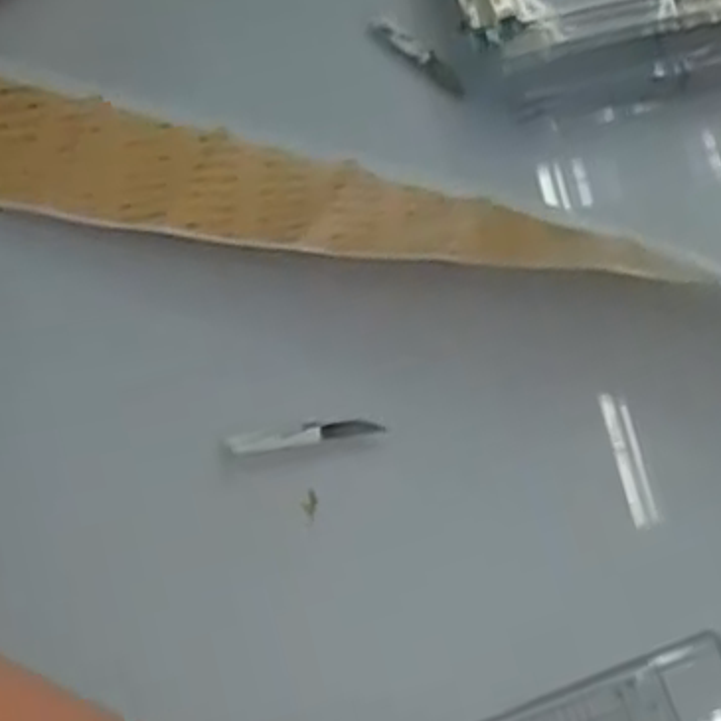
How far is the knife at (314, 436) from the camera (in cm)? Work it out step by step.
Edges: (226, 451), (378, 423)
Actual span across the line of sight ≈ 8.1 cm
Apparent span = √((378 - 226)² + (451 - 423)²) = 155 px
Focal length ≈ 1190 px
Depth = focal length · actual span / apparent span = 1190 · 8.1 / 155 = 62.2 cm
